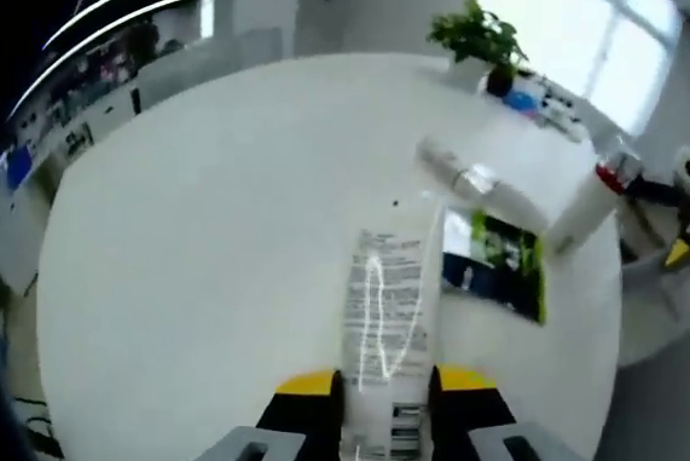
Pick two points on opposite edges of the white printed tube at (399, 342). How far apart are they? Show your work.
Real size: about 4.2 cm
Edge pixels: (342, 338), (432, 345)
Size in pixels = sqrt((432 - 342)^2 + (345 - 338)^2) = 90 px
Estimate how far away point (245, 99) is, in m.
0.43
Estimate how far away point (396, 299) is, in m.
0.12
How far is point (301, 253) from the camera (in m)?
0.21
